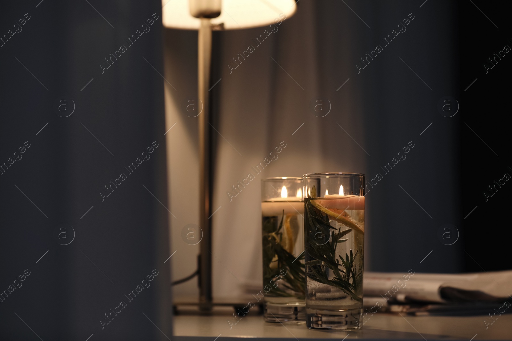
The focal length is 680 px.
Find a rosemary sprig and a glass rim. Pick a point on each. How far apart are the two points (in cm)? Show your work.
Rosemary sprig: at (327, 253), depth: about 67.0 cm
Glass rim: at (332, 174), depth: about 67.6 cm
Gap across the image: about 7.8 cm
Depth gap = 67.6 - 67.0 = 0.6 cm
Total distance = sqrt(gap across the image^2 + depth gap^2) = sqrt(7.8^2 + 0.6^2) = 7.8 cm
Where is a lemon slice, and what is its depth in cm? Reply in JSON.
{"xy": [339, 216], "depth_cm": 66.7}
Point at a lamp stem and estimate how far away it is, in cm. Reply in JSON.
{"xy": [204, 163], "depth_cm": 84.7}
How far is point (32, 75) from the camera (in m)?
0.658
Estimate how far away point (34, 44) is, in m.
0.659
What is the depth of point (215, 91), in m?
0.872
